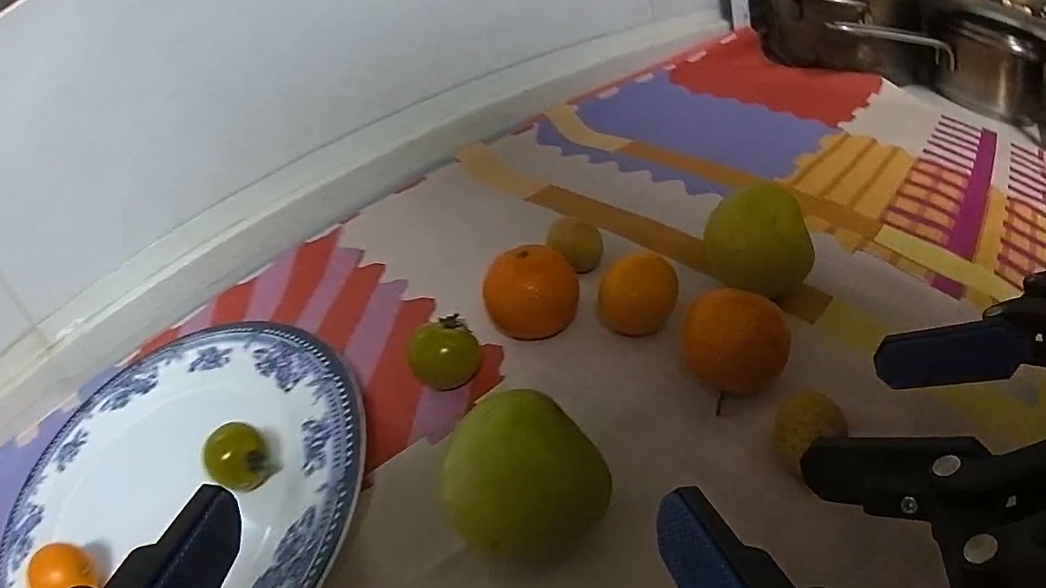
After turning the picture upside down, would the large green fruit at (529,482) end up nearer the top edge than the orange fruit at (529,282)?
yes

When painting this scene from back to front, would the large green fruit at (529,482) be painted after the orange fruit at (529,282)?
yes

